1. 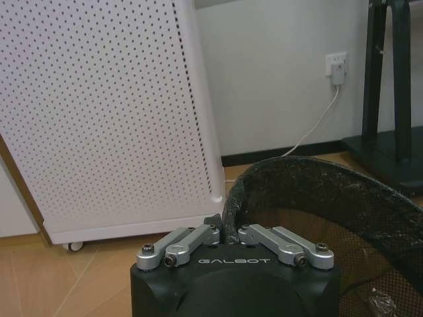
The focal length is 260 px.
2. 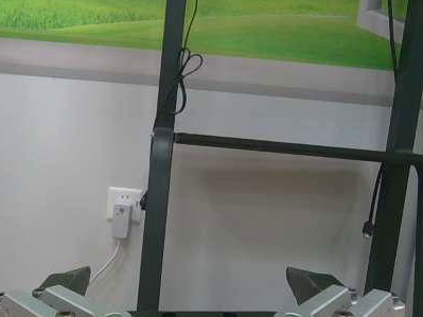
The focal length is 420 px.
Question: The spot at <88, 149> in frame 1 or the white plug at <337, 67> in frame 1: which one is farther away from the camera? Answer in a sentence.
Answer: I think the white plug at <337, 67> in frame 1.

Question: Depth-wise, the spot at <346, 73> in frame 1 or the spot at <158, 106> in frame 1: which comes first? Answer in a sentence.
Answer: That's the spot at <158, 106> in frame 1.

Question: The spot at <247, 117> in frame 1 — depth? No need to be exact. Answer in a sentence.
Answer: It's 46 in away.

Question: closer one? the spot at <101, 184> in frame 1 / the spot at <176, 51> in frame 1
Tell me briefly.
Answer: Looks like the spot at <176, 51> in frame 1.

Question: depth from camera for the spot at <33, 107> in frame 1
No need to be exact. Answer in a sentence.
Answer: Its depth is about 25 in.

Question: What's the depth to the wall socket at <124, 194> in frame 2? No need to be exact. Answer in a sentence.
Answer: I'd say 40 in.

